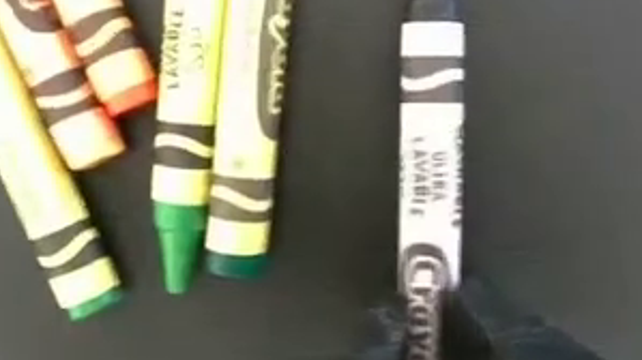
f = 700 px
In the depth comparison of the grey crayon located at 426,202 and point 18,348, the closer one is the grey crayon located at 426,202.
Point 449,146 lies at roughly 0.094m from the camera.
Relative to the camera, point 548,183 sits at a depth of 0.106m.
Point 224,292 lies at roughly 0.112m from the camera.
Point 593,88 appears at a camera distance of 0.103m.
